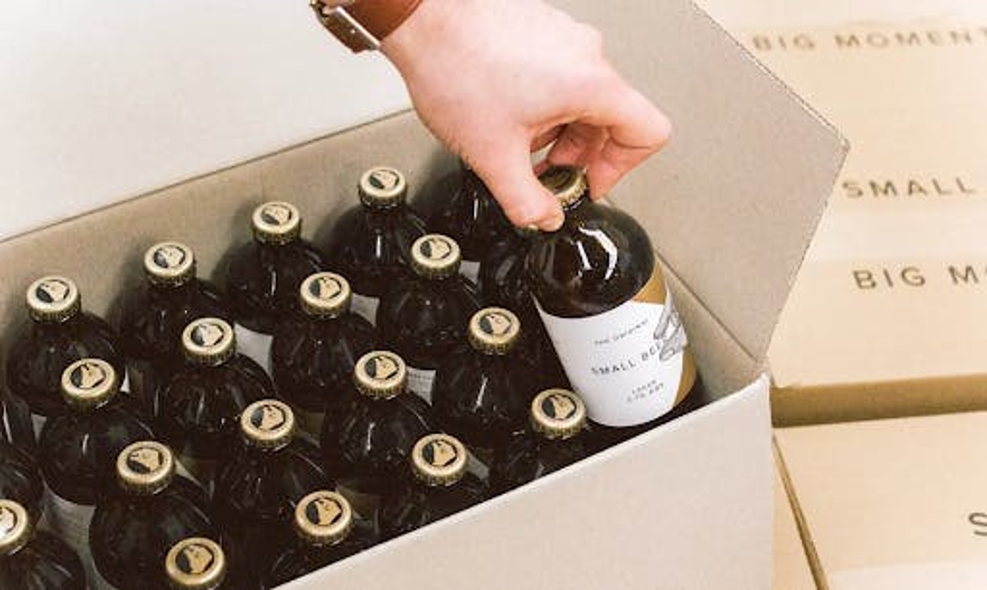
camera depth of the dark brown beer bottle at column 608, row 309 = 105 cm
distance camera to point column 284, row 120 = 123 cm
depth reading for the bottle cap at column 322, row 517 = 105 cm
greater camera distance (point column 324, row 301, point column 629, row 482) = point column 324, row 301
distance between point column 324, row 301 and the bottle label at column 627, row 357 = 20 cm
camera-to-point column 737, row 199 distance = 108 cm
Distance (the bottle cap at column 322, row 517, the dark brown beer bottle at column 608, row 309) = 18 cm
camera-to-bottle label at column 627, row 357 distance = 104 cm
